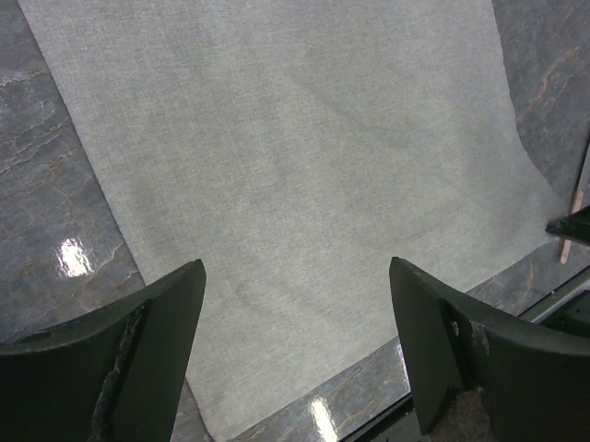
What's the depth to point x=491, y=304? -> 48.6 centimeters
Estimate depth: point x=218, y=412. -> 33.5 centimeters
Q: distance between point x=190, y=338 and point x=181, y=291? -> 2.0 centimeters
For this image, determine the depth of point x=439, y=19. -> 42.0 centimeters
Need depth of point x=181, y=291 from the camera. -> 11.9 centimeters
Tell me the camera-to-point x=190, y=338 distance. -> 12.8 centimeters
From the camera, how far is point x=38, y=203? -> 26.7 centimeters
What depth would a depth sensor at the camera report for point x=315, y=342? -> 37.4 centimeters
